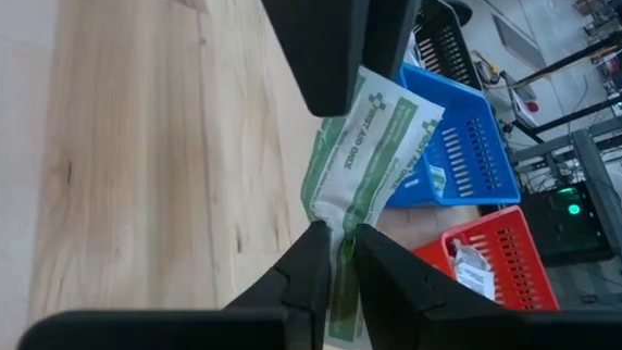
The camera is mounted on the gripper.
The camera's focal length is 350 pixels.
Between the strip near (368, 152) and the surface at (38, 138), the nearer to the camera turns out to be the strip near (368, 152).
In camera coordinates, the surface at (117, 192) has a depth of 17.0 centimeters.
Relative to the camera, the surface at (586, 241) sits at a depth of 224.4 centimeters.
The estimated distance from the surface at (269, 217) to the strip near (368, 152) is 12.2 centimeters.
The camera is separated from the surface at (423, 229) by 32.4 centimeters.
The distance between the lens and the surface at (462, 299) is 6.2 centimeters.
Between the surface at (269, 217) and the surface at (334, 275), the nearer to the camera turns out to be the surface at (334, 275).
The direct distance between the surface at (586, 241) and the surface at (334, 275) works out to 280.0 centimeters.
